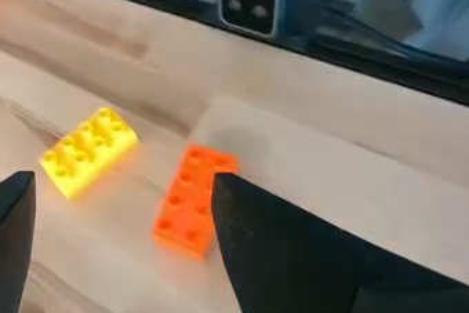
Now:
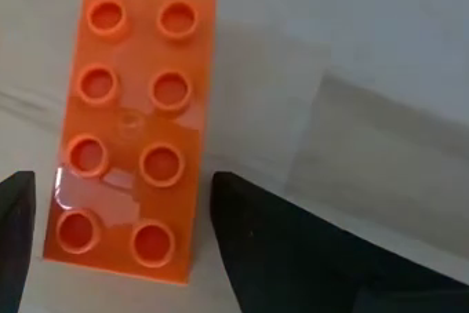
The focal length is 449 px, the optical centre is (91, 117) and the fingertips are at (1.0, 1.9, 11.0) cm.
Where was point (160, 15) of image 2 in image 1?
[214, 159]
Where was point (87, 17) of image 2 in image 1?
[188, 155]
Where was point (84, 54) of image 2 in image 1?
[184, 168]
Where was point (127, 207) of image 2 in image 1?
[186, 222]
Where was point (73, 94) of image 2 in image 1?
[177, 180]
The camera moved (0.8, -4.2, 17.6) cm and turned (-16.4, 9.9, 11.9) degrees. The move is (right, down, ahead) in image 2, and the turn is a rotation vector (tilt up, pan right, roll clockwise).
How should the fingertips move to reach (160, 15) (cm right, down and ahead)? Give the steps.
Match in image 1: (214, 159)
Lens distortion: small
Without the rotation = (214, 159) rotated by (16.4, -9.9, -11.9) degrees = (128, 12)
Disparity in x = 128 - 160 = -32 px
Pixels from centre = 128 - 91 = 37 px
Depth = (focal length * move right - pixels from centre * move ahead) / disparity = (449 * 0.8 - 37 * 17.6) / (-32) = (359.2 - 651.2) / (-32) = -292 / (-32) = 9.1 cm
Right of the camera = (x - centre x) * depth / focal length = (160 - 91) * 9.1 / 449 = 1.4 cm
Down from the camera = (y - centre y) * depth / focal length = (15 - 117) * 9.1 / 449 = -2.1 cm
Offset = (right, down, depth) - fingertips = (1.4, -2.1, 9.1) - (1.0, 1.9, 11.0) = (0.4, -4.0, -1.9) cm
Would the fingertips close on that exact spot? no
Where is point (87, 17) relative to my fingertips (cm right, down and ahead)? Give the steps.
Match in image 1: (188, 155)
Lens distortion: small
Without the rotation = (188, 155) rotated by (16.4, -9.9, -11.9) degrees = (102, 13)
Disparity in x = 102 - 87 = 15 px
Pixels from centre = 102 - 91 = 11 px
Depth = (focal length * move right - pixels from centre * move ahead) / disparity = (449 * 0.8 - 11 * 17.6) / 15 = (359.2 - 193.6) / 15 = 165.6 / 15 = 11.0 cm
Right of the camera = (x - centre x) * depth / focal length = (87 - 91) * 11.0 / 449 = -0.1 cm
Down from the camera = (y - centre y) * depth / focal length = (17 - 117) * 11.0 / 449 = -2.4 cm
Offset = (right, down, depth) - fingertips = (-0.1, -2.4, 11.0) - (1.0, 1.9, 11.0) = (-1.1, -4.3, 0.0) cm
Would the fingertips close on that exact spot? no
